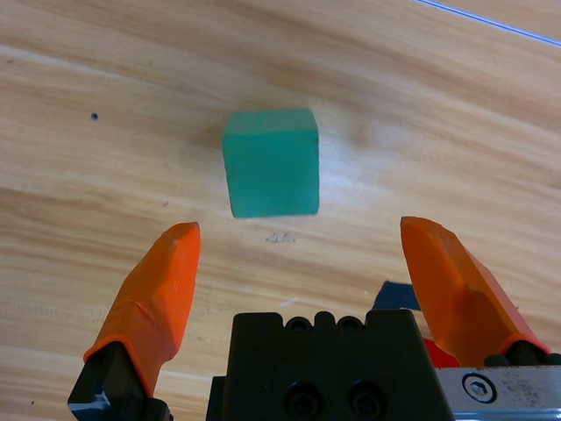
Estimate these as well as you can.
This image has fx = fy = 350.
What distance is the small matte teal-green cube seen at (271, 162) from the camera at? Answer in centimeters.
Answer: 14.7 cm.
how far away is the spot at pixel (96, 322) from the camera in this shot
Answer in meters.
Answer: 0.247 m.
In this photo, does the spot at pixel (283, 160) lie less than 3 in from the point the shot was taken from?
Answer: No.
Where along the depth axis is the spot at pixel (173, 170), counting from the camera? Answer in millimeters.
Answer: 191 mm.
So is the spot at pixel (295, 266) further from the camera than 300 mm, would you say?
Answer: No.
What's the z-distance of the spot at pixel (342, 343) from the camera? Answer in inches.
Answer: 2.9 in.
